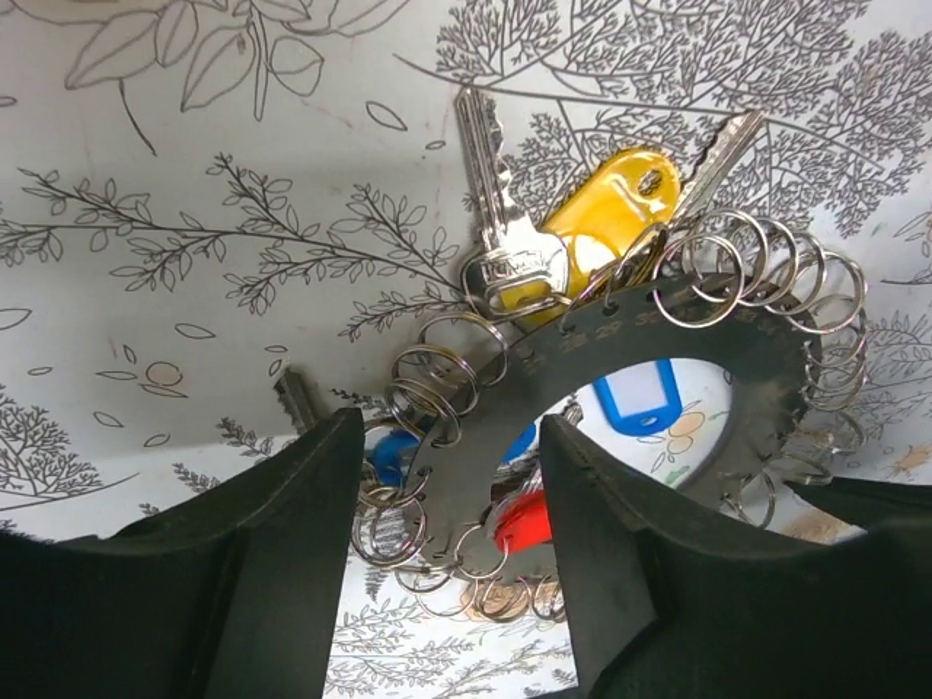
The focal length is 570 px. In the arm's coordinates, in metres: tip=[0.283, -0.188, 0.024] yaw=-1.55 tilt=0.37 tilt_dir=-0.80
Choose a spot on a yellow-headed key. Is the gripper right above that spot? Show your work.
Yellow-headed key: at (606, 214)
Where the gripper would land: (446, 415)
Offset right in the picture ~ 0.039 m
Offset up in the picture ~ 0.052 m
Picture right, in the arm's axes = (cos(yaw), sin(yaw)) = (cos(-1.55), sin(-1.55)) = (0.021, -1.000)
Picture up, in the arm's axes = (-sin(yaw), cos(yaw)) = (1.000, 0.021)
Move = offset right * picture right + offset up * picture up = 0.039 * (0.021, -1.000) + 0.052 * (1.000, 0.021) = (0.053, -0.038) m
Target = tip + move = (0.283, -0.188) + (0.053, -0.038) = (0.336, -0.226) m
Distance to move = sqrt(0.053**2 + (-0.038)**2) = 0.065 m
Lined up (within 0.02 m)? 0.065 >= 0.02, so no
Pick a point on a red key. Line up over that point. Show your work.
Red key: at (522, 527)
Where the gripper would land: (446, 415)
Offset right in the picture ~ 0.025 m
Offset up in the picture ~ -0.052 m
Picture right, in the arm's axes = (cos(yaw), sin(yaw)) = (cos(-1.55), sin(-1.55)) = (0.021, -1.000)
Picture up, in the arm's axes = (-sin(yaw), cos(yaw)) = (1.000, 0.021)
Move = offset right * picture right + offset up * picture up = 0.025 * (0.021, -1.000) + (-0.052) * (1.000, 0.021) = (-0.051, -0.026) m
Target = tip + move = (0.283, -0.188) + (-0.051, -0.026) = (0.232, -0.214) m
Distance to move = sqrt((-0.051)**2 + (-0.026)**2) = 0.057 m
Lined up before moving (within 0.02 m)? 0.057 >= 0.02, so no
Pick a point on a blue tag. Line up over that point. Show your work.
Blue tag: at (638, 396)
Where the gripper would land: (446, 415)
Offset right in the picture ~ 0.062 m
Offset up in the picture ~ -0.009 m (measured in the arm's xy plane; from this camera angle, the point appears above the landing spot)
Picture right, in the arm's axes = (cos(yaw), sin(yaw)) = (cos(-1.55), sin(-1.55)) = (0.021, -1.000)
Picture up, in the arm's axes = (-sin(yaw), cos(yaw)) = (1.000, 0.021)
Move = offset right * picture right + offset up * picture up = 0.062 * (0.021, -1.000) + (-0.009) * (1.000, 0.021) = (-0.008, -0.062) m
Target = tip + move = (0.283, -0.188) + (-0.008, -0.062) = (0.275, -0.250) m
Distance to move = sqrt((-0.008)**2 + (-0.062)**2) = 0.063 m
Lined up before moving (within 0.02 m)? 0.063 >= 0.02, so no
